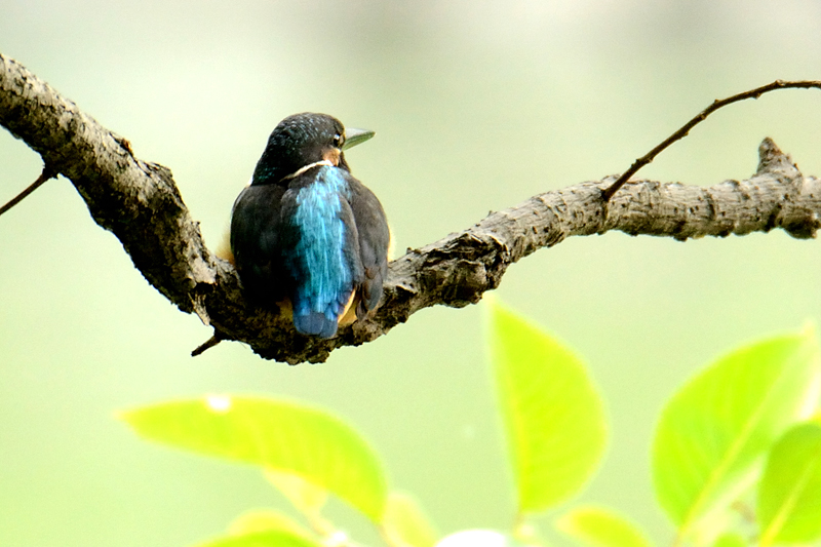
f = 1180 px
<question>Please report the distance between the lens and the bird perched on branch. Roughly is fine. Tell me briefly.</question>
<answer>It's 65 cm away.</answer>
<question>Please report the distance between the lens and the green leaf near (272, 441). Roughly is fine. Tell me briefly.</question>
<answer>It's 42 cm away.</answer>
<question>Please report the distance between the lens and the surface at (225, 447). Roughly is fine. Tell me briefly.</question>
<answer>It's 42 cm away.</answer>
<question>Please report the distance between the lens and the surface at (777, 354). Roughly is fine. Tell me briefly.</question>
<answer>It's 42 cm away.</answer>
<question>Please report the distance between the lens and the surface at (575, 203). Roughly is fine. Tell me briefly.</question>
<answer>It's 78 cm away.</answer>
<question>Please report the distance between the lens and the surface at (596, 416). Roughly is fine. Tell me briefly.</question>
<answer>It's 42 cm away.</answer>
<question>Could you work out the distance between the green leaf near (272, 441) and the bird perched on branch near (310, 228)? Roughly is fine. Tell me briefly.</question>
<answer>About 25 cm, straight-line.</answer>
